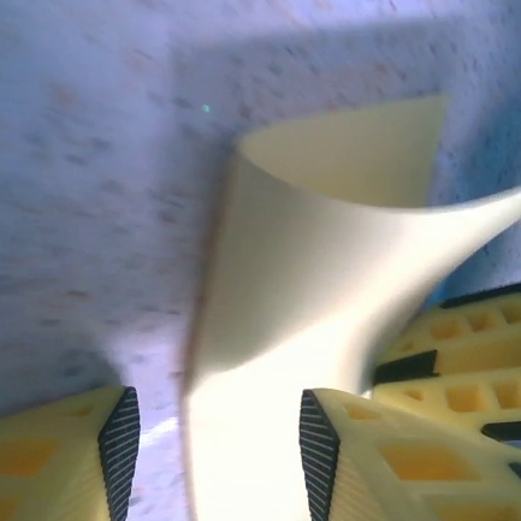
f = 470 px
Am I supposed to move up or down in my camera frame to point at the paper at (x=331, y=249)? up
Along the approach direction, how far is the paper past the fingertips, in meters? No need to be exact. 0.04
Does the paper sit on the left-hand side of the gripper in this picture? no
